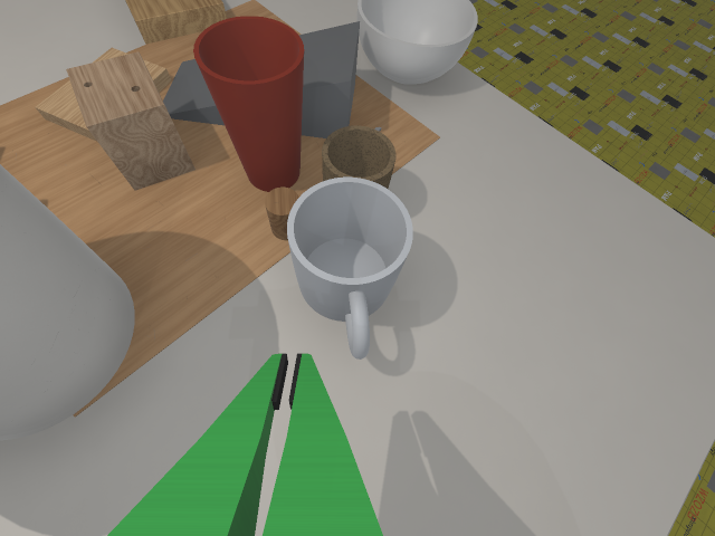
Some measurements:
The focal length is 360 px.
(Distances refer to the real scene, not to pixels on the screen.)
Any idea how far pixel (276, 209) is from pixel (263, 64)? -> approximately 10.5 centimetres
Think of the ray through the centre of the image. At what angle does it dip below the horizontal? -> approximately 64°
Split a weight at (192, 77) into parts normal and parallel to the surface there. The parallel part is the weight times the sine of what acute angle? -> approximately 19°
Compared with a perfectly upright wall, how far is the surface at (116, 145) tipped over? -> approximately 0°
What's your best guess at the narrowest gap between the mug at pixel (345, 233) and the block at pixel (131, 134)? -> approximately 12.7 centimetres
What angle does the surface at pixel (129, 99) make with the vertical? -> approximately 90°
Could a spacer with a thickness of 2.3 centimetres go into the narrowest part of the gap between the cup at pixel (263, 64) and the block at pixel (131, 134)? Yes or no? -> yes
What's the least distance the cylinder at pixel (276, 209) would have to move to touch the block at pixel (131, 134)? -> approximately 8.7 centimetres
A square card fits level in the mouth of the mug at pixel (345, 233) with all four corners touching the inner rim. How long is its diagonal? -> approximately 6.8 centimetres
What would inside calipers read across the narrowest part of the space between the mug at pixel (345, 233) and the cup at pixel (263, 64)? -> approximately 5.3 centimetres
